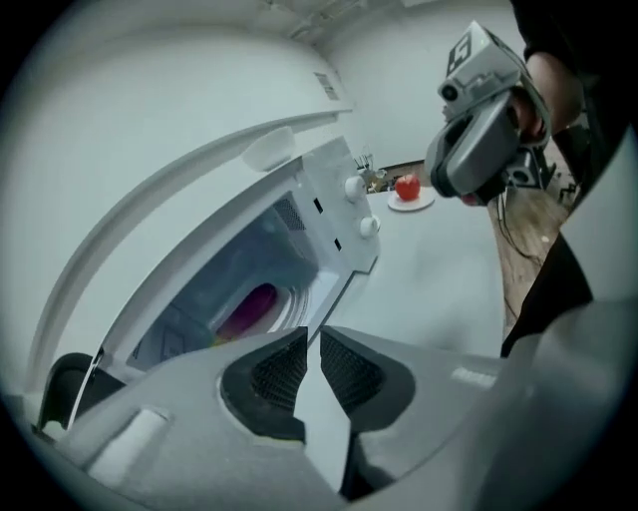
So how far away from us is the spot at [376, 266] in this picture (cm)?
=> The distance between the lens and the spot at [376, 266] is 32 cm.
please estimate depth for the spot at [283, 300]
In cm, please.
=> The camera's distance to the spot at [283, 300] comes out to 28 cm.
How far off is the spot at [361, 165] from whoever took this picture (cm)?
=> The distance between the lens and the spot at [361, 165] is 260 cm.
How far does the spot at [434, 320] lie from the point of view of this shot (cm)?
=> Judging by eye, the spot at [434, 320] is 19 cm from the camera.
